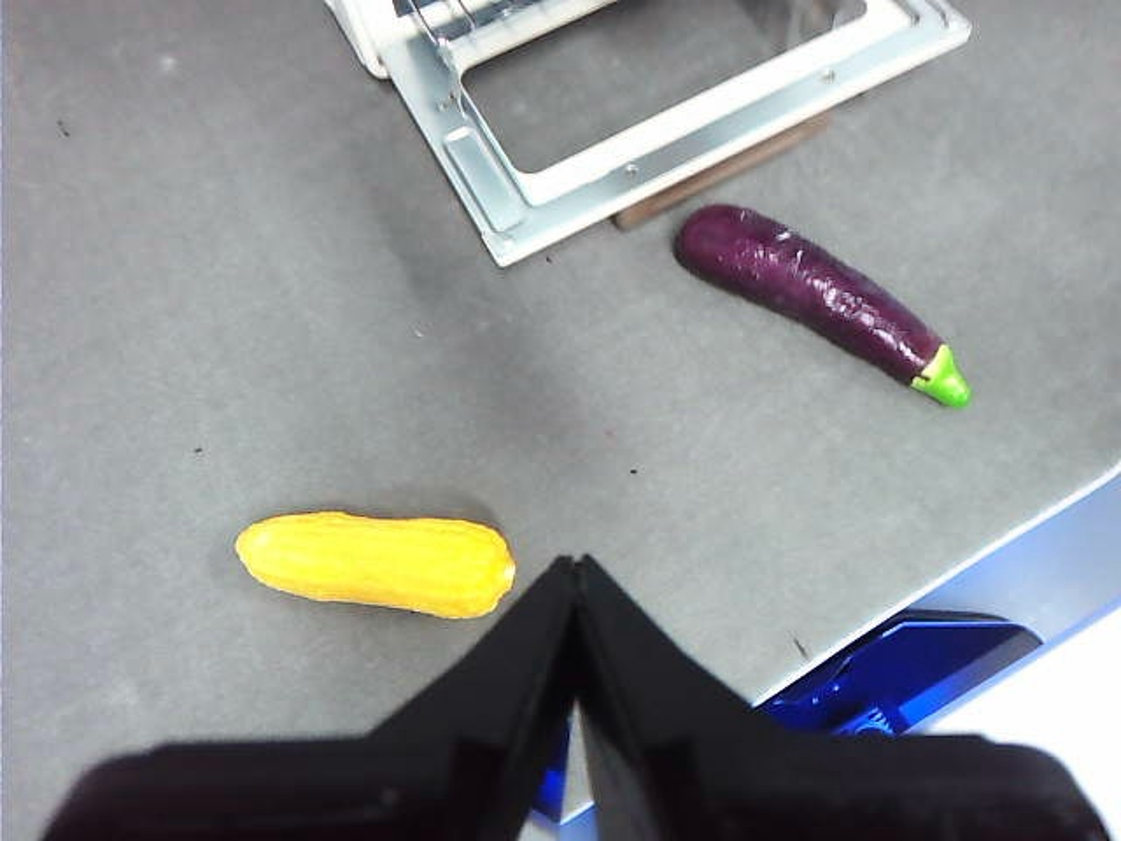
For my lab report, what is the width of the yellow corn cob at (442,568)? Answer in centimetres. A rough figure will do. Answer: Looks like 4 centimetres.
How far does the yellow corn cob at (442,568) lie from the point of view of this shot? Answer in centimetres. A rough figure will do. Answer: I'd estimate 36 centimetres.
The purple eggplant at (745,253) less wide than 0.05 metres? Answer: Yes.
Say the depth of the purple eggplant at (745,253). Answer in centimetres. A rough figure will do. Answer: I'd estimate 42 centimetres.
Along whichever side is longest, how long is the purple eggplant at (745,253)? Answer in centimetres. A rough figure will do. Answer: around 15 centimetres
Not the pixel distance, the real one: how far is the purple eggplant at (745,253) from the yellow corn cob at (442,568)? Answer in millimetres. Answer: approx 222 millimetres
